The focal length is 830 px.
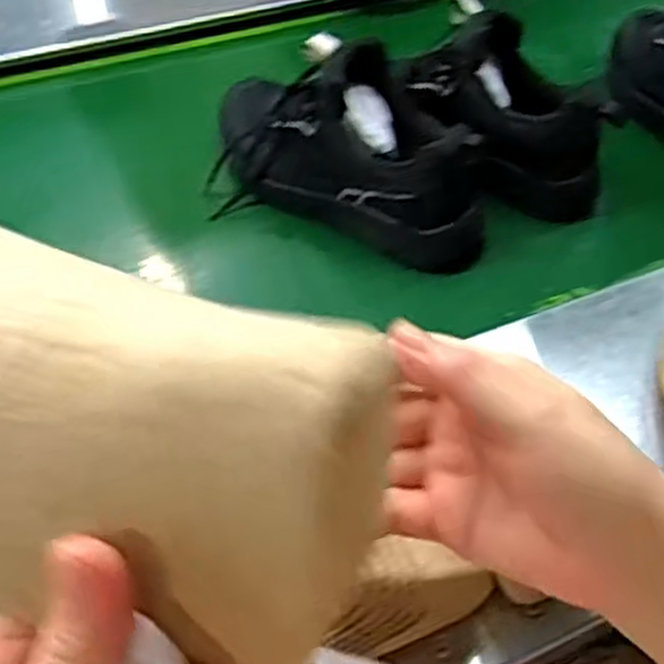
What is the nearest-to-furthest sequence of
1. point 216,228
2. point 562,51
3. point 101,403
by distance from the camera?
point 101,403 < point 216,228 < point 562,51

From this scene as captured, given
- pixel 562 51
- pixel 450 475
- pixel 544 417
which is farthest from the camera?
pixel 562 51

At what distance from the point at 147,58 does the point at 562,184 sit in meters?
0.553

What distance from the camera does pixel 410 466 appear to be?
32.2cm

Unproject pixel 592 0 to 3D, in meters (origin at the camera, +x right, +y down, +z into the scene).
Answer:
(0.340, -0.435, 1.040)

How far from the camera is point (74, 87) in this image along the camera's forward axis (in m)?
1.000

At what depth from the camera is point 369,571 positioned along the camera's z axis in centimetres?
43.6

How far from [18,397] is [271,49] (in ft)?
2.836

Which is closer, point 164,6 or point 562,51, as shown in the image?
point 562,51

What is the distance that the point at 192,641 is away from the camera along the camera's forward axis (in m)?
0.236

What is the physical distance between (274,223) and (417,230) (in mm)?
147

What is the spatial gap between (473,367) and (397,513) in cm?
7.5

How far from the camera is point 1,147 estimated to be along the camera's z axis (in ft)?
2.985

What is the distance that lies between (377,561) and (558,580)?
16.7cm

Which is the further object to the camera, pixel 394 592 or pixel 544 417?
pixel 394 592

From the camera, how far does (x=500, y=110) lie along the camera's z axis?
734 millimetres

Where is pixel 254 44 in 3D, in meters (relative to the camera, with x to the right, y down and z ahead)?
(-0.091, -0.349, 1.024)

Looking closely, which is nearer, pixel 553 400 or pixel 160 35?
pixel 553 400

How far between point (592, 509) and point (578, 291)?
47.1cm

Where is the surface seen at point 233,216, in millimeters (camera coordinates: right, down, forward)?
(-91, -112, 826)

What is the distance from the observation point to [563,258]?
2.465ft

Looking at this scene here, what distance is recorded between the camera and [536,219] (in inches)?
30.47

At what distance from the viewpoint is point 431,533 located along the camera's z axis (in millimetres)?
316
